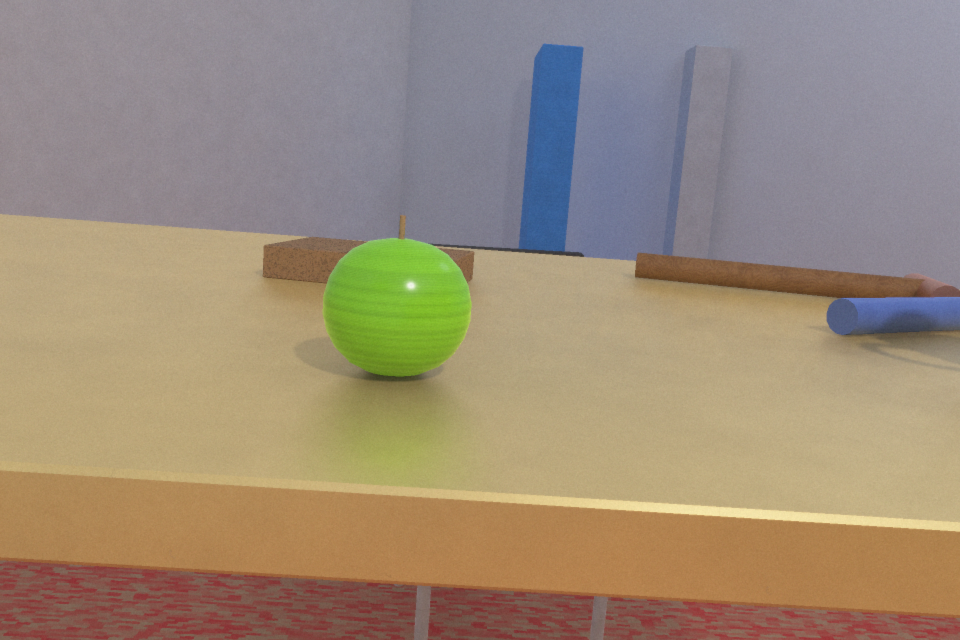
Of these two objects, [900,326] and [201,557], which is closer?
[201,557]

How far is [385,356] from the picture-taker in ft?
1.116

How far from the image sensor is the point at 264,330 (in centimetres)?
43.9

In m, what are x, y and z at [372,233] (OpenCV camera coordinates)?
(-0.555, -0.446, 4.302)

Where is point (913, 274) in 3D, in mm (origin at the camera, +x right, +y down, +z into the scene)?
(419, -44, 807)

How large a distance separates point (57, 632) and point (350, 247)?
153.4cm

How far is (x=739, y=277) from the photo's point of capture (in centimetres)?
79.1

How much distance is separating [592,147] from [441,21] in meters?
1.073

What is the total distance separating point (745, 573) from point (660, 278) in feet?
1.941

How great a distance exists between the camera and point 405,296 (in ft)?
1.094

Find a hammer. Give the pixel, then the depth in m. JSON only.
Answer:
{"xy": [788, 278], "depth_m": 0.781}

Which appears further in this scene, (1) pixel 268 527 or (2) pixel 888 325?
(2) pixel 888 325

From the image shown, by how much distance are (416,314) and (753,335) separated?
29.0cm

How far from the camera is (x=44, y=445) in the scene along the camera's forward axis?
249 millimetres

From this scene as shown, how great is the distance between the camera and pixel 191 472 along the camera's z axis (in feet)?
0.776

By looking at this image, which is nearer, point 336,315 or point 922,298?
point 336,315

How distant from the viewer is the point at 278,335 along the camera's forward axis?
430 mm

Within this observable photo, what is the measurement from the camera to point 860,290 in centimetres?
76.7
